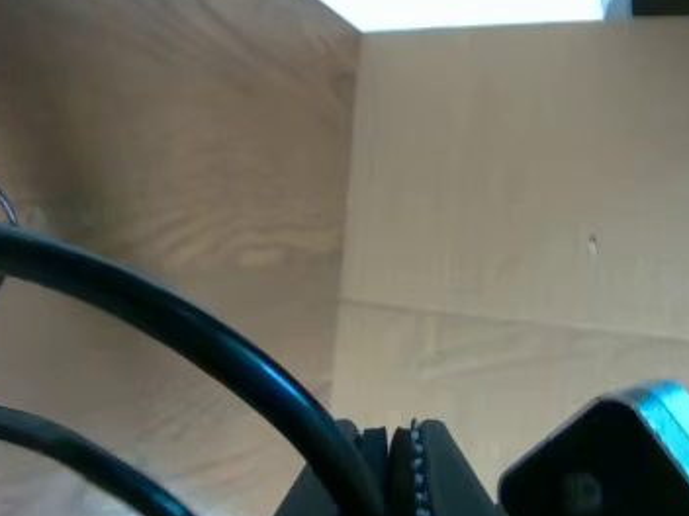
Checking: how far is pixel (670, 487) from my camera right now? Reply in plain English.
The estimated depth of pixel (670, 487) from the camera is 11.9 cm.
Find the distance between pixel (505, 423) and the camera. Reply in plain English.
From the look of it, pixel (505, 423) is 87.9 cm from the camera.
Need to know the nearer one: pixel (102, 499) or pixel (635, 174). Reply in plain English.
In this photo, of pixel (102, 499) and pixel (635, 174), the one closer to the camera is pixel (102, 499).
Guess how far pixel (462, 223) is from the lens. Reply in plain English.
The distance from the camera to pixel (462, 223) comes out to 89.6 cm.
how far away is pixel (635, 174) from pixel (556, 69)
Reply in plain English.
Straight-line distance, pixel (556, 69) to pixel (635, 174): 17.7 cm.
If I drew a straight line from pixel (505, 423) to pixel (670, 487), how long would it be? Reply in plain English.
Going straight from pixel (505, 423) to pixel (670, 487) covers 79.9 cm.
